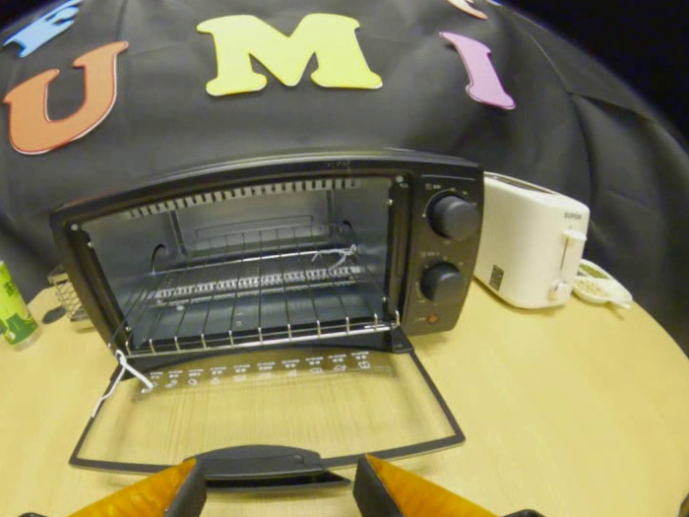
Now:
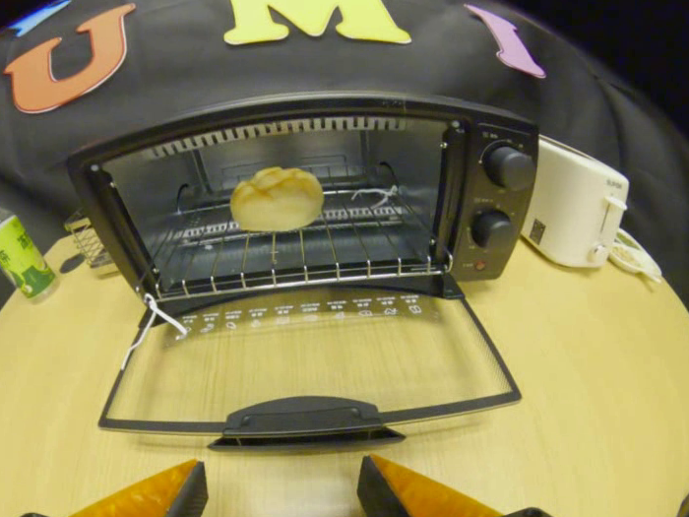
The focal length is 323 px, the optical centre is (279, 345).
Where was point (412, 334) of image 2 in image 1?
[366, 388]
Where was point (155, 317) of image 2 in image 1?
[124, 371]
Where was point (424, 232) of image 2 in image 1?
[377, 290]
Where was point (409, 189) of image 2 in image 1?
[367, 247]
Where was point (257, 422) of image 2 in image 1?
[216, 466]
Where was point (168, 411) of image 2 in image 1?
[136, 455]
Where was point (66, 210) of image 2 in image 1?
[51, 261]
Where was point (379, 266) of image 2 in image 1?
[331, 325]
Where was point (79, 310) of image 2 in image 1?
[57, 360]
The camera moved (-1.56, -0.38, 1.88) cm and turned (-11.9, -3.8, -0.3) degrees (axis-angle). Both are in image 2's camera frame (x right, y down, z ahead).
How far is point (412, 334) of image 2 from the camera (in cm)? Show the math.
In image 1: (366, 388)
Lens distortion: too large to triangulate
Depth ~ 23.5 cm
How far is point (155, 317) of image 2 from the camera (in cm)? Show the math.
In image 1: (124, 371)
Lens distortion: too large to triangulate
Depth ~ 25.2 cm
